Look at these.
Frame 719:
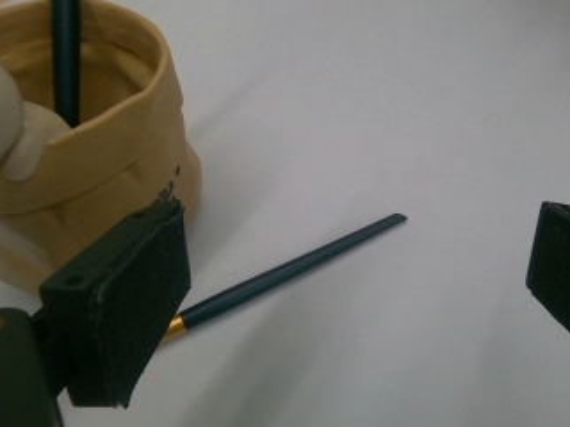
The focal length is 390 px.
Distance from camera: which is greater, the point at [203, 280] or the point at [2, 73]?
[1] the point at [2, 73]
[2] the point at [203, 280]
2
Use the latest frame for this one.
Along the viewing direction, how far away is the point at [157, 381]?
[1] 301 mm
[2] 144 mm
2
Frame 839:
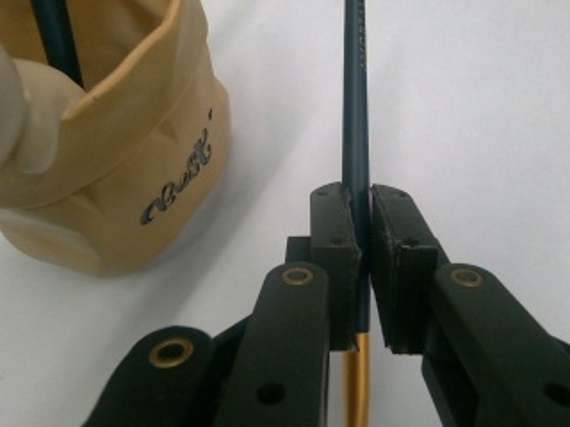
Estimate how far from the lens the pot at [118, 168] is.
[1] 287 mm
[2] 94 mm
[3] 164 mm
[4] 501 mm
2
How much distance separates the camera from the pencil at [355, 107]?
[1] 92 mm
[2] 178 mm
1
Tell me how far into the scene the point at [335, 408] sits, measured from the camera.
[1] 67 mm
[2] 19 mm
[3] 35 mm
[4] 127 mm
4
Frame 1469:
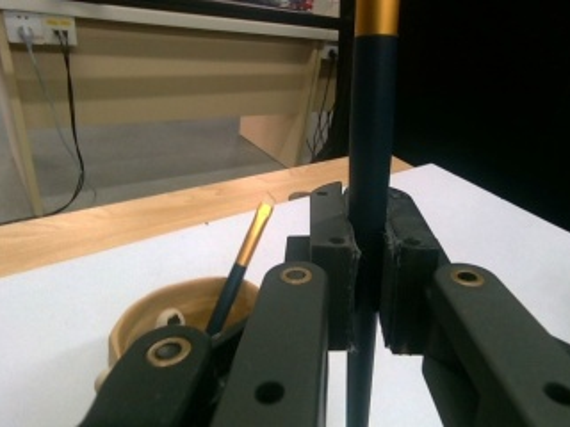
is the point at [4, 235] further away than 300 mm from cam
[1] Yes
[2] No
1
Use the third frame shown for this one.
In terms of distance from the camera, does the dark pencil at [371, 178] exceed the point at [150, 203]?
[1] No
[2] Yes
1
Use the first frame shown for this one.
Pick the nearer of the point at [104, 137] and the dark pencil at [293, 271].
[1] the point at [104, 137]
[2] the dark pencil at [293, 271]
1
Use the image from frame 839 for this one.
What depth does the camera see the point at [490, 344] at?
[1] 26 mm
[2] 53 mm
2
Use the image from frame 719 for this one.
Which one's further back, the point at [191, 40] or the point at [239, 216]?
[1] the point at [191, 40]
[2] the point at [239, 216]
1
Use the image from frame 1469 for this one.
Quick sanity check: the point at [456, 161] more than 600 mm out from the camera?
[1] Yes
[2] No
1
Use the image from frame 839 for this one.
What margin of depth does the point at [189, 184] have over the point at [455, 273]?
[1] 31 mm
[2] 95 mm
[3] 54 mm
3
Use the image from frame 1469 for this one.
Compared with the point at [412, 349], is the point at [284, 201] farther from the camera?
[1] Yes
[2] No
1
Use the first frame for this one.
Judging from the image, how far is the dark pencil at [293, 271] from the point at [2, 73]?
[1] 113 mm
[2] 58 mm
1
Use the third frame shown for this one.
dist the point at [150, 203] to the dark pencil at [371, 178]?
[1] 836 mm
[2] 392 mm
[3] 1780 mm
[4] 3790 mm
2
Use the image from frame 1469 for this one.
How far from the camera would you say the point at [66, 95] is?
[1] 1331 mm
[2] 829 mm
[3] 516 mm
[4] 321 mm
1
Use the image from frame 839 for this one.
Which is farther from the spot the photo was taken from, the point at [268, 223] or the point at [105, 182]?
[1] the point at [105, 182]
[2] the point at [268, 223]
2
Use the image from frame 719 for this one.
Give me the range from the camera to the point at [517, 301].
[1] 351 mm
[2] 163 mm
2
